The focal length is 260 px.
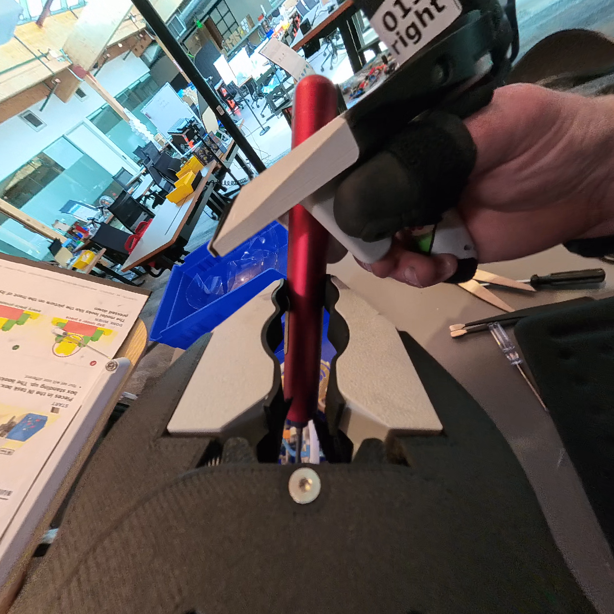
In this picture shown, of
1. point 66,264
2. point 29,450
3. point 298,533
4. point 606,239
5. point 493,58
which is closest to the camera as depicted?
point 298,533

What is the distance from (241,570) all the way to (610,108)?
7.74 inches

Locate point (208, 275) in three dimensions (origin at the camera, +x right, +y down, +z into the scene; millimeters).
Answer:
(-233, -75, 613)

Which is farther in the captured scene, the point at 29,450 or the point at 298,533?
the point at 29,450

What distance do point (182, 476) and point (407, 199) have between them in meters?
0.109

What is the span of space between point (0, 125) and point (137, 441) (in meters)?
8.440

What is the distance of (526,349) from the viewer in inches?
9.18

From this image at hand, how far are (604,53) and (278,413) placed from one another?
0.496 meters

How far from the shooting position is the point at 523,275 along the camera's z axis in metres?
0.281

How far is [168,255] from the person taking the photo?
2.354m

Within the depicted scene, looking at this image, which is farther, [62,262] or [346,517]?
[62,262]

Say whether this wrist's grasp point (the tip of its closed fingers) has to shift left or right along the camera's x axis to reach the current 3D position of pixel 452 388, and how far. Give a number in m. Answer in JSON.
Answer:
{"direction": "right", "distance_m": 0.041}

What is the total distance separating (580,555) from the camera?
0.170m

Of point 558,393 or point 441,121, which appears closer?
point 441,121

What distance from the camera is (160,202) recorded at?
482.7cm

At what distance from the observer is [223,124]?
1.139m

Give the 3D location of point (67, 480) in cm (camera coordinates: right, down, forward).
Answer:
(-24.4, 17.7, 26.2)

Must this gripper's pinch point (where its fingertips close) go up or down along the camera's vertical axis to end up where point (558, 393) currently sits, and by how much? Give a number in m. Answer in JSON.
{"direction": "down", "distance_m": 0.084}

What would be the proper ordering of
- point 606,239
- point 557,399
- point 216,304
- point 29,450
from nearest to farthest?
point 606,239, point 557,399, point 29,450, point 216,304

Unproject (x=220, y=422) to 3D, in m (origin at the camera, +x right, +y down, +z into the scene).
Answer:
(-0.021, 0.029, 0.064)

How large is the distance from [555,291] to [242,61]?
6306 millimetres

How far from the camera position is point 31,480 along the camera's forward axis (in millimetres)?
240

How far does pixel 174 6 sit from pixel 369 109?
7.969 meters

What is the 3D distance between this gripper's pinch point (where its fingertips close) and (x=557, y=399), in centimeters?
22.4

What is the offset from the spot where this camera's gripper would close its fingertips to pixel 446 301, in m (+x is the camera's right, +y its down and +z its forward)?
(0.169, 0.008, 0.160)

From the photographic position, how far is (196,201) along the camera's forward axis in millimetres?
2415

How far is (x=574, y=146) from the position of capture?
0.106 metres
